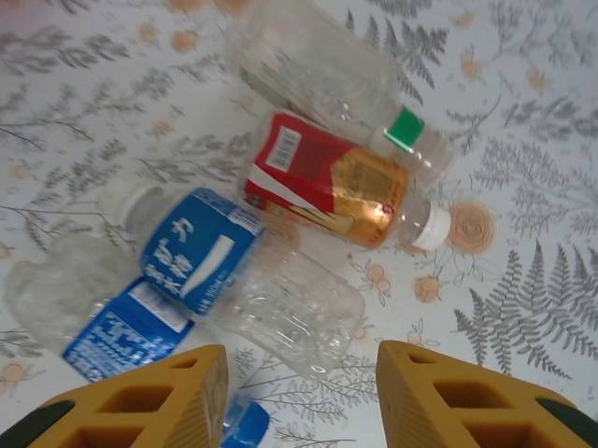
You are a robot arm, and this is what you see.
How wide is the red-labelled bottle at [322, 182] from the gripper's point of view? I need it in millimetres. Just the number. 53
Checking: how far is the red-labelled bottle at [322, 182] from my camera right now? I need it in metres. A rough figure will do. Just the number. 0.20
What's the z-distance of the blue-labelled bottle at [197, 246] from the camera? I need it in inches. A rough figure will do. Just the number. 7
